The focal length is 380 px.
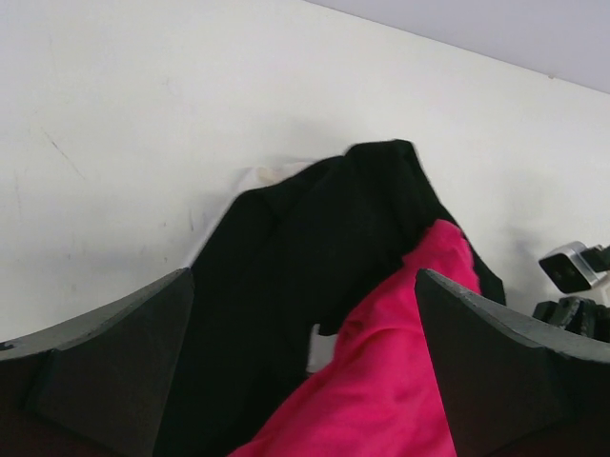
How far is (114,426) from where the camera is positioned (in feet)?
0.294

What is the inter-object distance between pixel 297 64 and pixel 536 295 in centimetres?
33.8

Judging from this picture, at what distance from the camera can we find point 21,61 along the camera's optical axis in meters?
0.260

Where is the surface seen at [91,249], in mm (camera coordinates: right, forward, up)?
(-148, 254, -11)

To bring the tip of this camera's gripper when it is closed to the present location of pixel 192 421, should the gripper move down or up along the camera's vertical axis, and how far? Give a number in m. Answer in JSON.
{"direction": "down", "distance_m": 0.105}

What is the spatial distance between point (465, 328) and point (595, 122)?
544mm

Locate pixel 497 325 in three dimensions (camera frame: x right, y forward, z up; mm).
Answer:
(45, 88, -22)

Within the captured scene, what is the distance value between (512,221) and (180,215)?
13.29 inches

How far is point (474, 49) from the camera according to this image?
1.410ft

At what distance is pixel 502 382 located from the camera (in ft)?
0.274

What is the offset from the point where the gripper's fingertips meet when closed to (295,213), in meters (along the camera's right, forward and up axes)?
(-0.007, 0.129, 0.033)

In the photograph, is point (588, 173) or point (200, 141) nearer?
point (200, 141)

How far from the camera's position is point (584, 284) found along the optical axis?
336 mm

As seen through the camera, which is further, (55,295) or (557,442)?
(55,295)

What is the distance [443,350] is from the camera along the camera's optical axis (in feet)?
0.394

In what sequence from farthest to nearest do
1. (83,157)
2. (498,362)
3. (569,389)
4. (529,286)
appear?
(529,286), (83,157), (498,362), (569,389)

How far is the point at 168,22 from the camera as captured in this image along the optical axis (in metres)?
0.303

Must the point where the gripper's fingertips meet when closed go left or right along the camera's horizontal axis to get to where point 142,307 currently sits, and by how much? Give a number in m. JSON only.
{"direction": "left", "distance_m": 0.044}

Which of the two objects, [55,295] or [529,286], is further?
[529,286]

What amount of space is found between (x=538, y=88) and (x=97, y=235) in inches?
20.20

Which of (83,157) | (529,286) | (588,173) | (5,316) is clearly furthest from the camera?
(588,173)

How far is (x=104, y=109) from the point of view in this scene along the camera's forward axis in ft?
0.896

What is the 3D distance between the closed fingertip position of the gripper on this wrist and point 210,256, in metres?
0.132

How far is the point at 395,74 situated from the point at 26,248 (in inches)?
13.77

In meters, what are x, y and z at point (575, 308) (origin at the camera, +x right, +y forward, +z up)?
(0.225, 0.311, -0.063)

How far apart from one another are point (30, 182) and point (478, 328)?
0.283 meters

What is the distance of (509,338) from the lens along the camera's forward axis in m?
0.081
